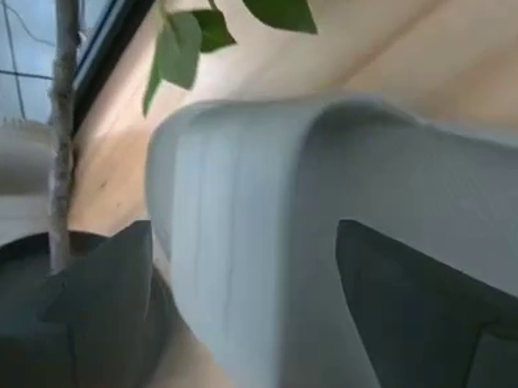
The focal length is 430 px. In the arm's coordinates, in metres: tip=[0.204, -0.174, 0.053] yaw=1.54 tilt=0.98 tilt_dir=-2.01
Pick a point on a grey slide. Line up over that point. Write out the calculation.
Grey slide: at (485, 216)
Going straight down, the gripper lands at: (268, 232)
Gap right in the image ~ 0.027 m
Gap up in the image ~ 0.002 m
Image right, in the arm's axes = (cos(yaw), sin(yaw)) = (cos(1.54), sin(1.54)) = (0.031, 1.000)
Image up, in the arm's axes = (-sin(yaw), cos(yaw)) = (-1.000, 0.031)
Move = gap right * image right + gap up * image up = 0.027 * (0.031, 1.000) + 0.002 * (-1.000, 0.031) = (-0.001, 0.027) m
Goal = tip + move = (0.204, -0.174) + (-0.001, 0.027) = (0.203, -0.147) m
Length of the move = sqrt((-0.001)**2 + 0.027**2) = 0.027 m
Already lined up (within 0.02 m)? 0.027 >= 0.02, so no
